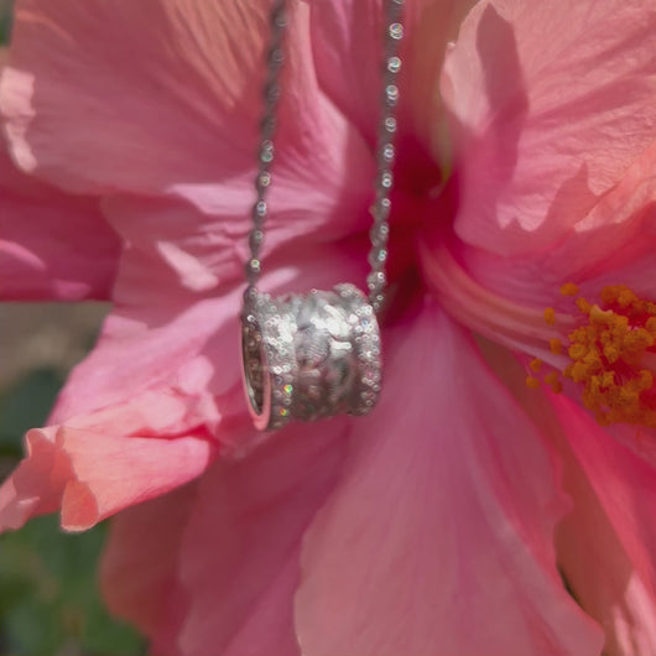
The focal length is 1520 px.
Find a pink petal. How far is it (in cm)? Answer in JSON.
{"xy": [181, 347], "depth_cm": 15.5}
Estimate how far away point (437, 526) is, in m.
0.151
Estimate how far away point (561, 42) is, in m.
0.138
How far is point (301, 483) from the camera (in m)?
0.163
